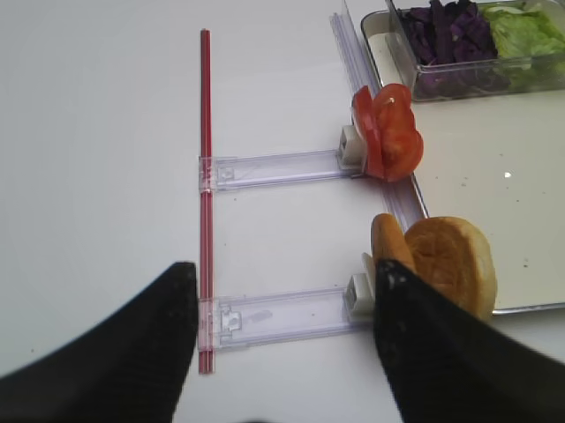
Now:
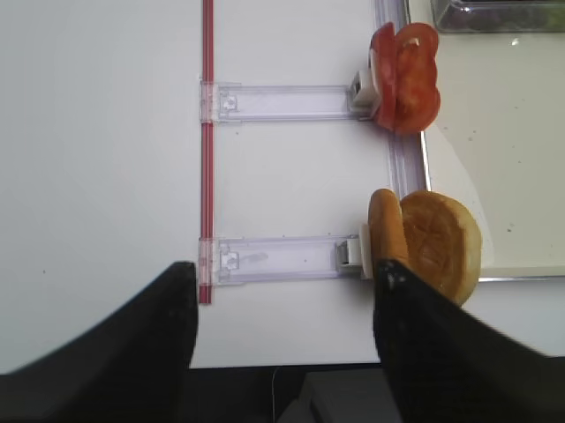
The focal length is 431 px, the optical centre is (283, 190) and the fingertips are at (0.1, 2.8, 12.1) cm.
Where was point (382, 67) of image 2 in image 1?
[363, 117]
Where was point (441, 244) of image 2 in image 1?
[450, 261]
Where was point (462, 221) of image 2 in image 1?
[464, 230]
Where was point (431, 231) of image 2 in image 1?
[437, 253]
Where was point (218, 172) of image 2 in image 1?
[217, 235]
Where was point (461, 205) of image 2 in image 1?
[461, 219]
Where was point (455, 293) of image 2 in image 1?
[476, 307]
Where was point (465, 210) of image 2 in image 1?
[465, 221]
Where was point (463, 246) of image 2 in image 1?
[471, 253]
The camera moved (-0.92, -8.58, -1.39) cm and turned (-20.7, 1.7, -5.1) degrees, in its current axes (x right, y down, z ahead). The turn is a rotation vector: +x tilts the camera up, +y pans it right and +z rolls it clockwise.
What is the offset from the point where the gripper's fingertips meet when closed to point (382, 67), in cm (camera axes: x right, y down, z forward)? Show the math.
In image 1: (363, 117)
Lens distortion: small
With the camera's turn undone = (363, 117) rotated by (20.7, -1.7, 5.1) degrees = (374, -52)
Parallax in y = -52 - 67 = -119 px
Pixels from centre = -52 - 190 = -242 px
Depth = (focal length · move down - pixels from centre · move ahead) / parallax = (431 · (-8.58) - (-242) · (-1.39)) / (-119) = (-3697.98 - 336.38) / (-119) = -4034.36 / (-119) = 33.9 cm
Right of the camera = (x - centre x) · depth / focal length = (382 - 283) · 33.9 / 431 = 7.8 cm
Down from the camera = (y - centre y) · depth / focal length = (67 - 190) · 33.9 / 431 = -9.7 cm
From the fingertips = (right, down, depth) - fingertips = (7.8, -9.7, 33.9) - (0.1, 2.8, 12.1) = (7.7, -12.5, 21.8) cm
Would closing now pinch that exact spot? no
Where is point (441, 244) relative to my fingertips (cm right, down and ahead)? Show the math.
In image 1: (450, 261)
Lens distortion: small
With the camera's turn undone = (450, 261) rotated by (20.7, -1.7, 5.1) degrees = (435, 118)
Parallax in y = 118 - 244 = -126 px
Pixels from centre = 118 - 190 = -72 px
Depth = (focal length · move down - pixels from centre · move ahead) / parallax = (431 · (-8.58) - (-72) · (-1.39)) / (-126) = (-3697.98 - 100.08) / (-126) = -3798.06 / (-126) = 30.1 cm
Right of the camera = (x - centre x) · depth / focal length = (441 - 283) · 30.1 / 431 = 11.0 cm
Down from the camera = (y - centre y) · depth / focal length = (244 - 190) · 30.1 / 431 = 3.8 cm
From the fingertips = (right, down, depth) - fingertips = (11.0, 3.8, 30.1) - (0.1, 2.8, 12.1) = (10.9, 1.0, 18.0) cm
Would closing now pinch that exact spot? no
